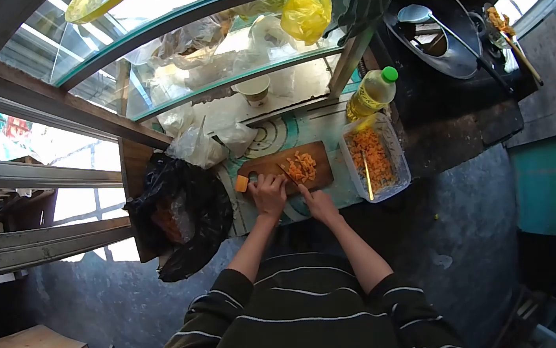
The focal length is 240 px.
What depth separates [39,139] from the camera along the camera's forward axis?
52.70 inches

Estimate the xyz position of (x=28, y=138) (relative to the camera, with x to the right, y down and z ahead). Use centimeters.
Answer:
(-210.0, -26.6, 120.8)

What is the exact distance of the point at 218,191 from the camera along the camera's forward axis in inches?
23.84

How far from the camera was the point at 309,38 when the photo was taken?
395mm

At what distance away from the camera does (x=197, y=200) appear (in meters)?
0.51

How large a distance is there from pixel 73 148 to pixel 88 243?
1831mm

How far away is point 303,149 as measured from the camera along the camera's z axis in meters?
0.61

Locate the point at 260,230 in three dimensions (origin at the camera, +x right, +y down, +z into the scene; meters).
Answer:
(-0.036, 0.116, 0.494)

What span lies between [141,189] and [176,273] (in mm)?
213

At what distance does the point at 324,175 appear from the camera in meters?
0.61

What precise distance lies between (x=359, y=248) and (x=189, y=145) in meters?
0.36

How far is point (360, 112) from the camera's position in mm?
555

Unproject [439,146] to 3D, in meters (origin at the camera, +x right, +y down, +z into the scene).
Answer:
(0.485, -0.071, 0.604)

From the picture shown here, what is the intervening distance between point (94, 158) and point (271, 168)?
1568 millimetres

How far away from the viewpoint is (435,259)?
1324mm

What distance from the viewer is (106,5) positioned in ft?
0.67
